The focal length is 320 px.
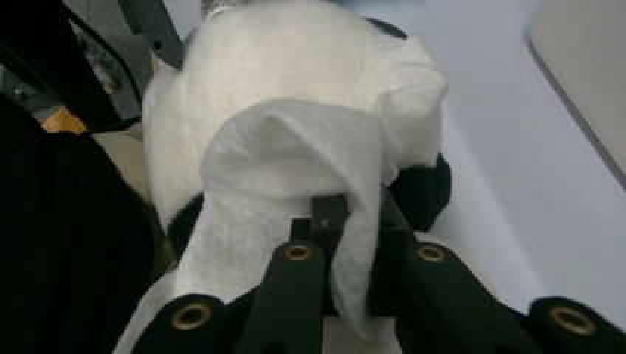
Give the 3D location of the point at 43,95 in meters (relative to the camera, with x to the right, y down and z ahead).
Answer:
(-0.971, -0.296, 1.148)

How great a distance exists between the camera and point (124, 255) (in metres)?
0.31

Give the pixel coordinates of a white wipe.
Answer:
[296,170]

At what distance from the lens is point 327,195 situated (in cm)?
9.7

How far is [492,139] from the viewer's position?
0.24 m

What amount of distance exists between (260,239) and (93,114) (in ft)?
1.77

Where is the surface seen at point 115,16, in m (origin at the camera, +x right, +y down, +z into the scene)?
(-0.805, -0.655, 1.301)

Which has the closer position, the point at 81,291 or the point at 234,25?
the point at 234,25

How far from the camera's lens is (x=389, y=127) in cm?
10.8

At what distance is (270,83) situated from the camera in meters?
0.13

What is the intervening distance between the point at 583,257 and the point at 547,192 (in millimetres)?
46

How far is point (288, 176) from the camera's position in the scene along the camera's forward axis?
0.10m

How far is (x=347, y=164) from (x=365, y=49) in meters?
0.07

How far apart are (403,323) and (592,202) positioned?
0.22 meters

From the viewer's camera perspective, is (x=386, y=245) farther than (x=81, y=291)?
No

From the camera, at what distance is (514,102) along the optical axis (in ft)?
0.83

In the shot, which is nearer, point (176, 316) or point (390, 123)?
point (176, 316)

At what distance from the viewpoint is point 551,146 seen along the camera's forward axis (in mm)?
236
